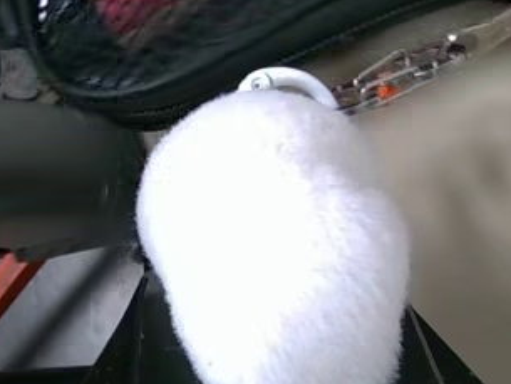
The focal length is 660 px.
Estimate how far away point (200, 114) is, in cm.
7.7
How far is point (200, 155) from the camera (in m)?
0.071
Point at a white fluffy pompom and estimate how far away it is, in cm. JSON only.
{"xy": [282, 262], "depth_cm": 6.5}
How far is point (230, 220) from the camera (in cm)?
6.7
